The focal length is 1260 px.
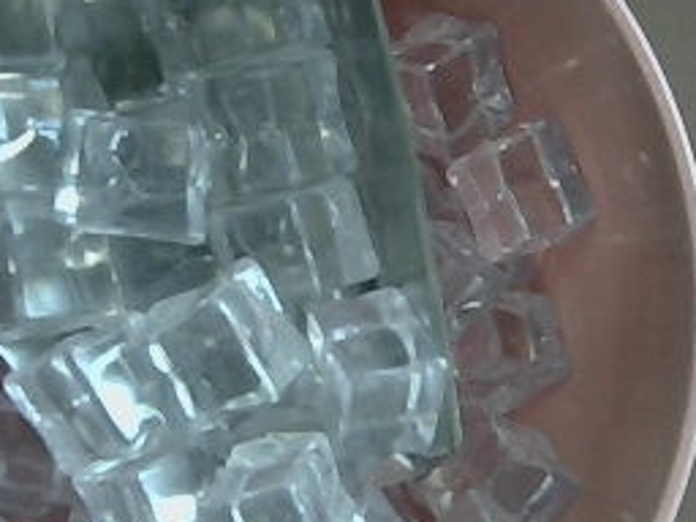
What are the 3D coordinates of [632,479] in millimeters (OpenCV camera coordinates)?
(53, 41, 235)

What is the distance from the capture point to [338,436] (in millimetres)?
230

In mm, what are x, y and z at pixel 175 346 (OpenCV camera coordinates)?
(-31, 15, 228)

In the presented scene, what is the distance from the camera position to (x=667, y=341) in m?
0.232

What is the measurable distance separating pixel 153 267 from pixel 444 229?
0.221 feet

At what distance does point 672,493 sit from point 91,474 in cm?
10.5

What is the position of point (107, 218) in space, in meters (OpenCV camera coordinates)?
(-0.044, -0.008, 0.230)

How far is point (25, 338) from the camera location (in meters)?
0.233

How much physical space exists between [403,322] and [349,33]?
0.175ft

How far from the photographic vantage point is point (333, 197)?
232mm

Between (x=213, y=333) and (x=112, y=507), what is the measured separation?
39 millimetres

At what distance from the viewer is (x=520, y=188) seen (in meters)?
0.264

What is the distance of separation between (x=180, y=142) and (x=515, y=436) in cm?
9.3

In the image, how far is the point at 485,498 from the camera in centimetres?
24.7

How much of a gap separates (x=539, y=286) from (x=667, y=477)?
2.50 inches

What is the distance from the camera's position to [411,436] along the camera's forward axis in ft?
0.758

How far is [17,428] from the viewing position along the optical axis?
0.261 metres

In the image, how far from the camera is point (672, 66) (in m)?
0.317
